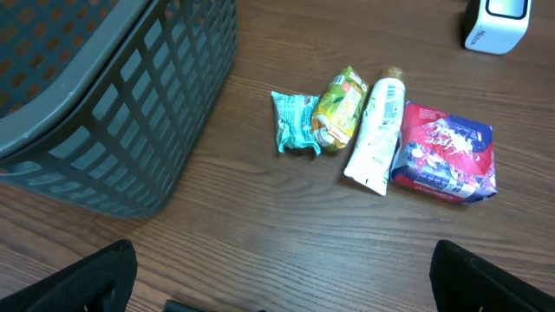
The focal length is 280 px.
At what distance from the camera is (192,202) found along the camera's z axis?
1.333 feet

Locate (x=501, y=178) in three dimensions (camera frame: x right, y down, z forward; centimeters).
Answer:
(34.9, 3.4, 43.6)

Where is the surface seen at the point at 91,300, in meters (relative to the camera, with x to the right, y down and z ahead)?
(-0.050, 0.038, 0.074)

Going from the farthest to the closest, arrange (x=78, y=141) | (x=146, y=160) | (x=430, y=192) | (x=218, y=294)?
1. (x=430, y=192)
2. (x=218, y=294)
3. (x=146, y=160)
4. (x=78, y=141)

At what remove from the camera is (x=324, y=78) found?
518 millimetres

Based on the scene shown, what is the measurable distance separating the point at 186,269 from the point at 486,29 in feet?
2.154

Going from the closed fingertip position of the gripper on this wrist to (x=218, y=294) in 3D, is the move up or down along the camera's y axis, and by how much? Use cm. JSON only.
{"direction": "down", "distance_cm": 14.0}

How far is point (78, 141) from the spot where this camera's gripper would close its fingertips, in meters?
0.162

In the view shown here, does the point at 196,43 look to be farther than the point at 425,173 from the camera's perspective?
No

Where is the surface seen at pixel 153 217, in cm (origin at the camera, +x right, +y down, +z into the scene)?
(-17.6, 8.6, 39.4)

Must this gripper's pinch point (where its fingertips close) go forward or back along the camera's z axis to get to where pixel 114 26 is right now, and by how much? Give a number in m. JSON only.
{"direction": "forward", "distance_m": 0.084}

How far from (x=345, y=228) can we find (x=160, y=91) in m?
0.292

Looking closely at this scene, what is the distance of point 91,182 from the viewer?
0.222 m

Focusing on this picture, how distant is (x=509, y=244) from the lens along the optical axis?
0.390m

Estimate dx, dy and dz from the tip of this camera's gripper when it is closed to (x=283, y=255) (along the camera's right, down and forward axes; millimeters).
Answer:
(7, 98, 281)

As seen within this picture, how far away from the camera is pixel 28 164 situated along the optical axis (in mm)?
171

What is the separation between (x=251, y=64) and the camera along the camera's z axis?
0.528 meters

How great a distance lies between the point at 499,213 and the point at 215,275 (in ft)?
1.359

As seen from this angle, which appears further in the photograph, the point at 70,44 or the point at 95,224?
the point at 70,44

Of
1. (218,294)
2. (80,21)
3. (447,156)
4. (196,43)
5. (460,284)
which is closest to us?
(460,284)

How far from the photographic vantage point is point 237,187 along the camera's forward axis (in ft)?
1.372

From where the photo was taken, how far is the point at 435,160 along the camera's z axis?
379 mm

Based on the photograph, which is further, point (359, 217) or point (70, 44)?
point (70, 44)

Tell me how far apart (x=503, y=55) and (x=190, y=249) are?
68.1cm

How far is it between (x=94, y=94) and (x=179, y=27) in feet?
0.404

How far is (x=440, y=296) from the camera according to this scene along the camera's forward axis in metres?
0.084

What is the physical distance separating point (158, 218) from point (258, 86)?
0.904ft
